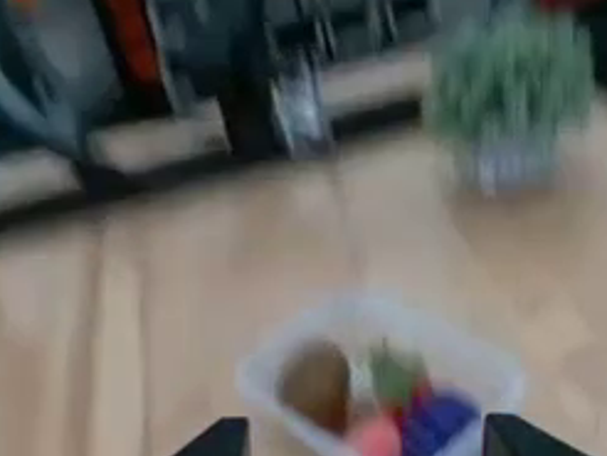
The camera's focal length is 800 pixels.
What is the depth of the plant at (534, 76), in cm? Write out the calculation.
Physical size ≈ 13.2 cm
Edges: (432, 87), (592, 70)
Size in the image = √((592 - 432)² + (87 - 70)²) = 161 px
Depth = focal length · physical size / size in the image = 800 · 13.2 / 161 = 65.6 cm
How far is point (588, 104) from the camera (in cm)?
67.8
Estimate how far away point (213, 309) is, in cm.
69.0
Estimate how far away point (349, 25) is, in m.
2.424
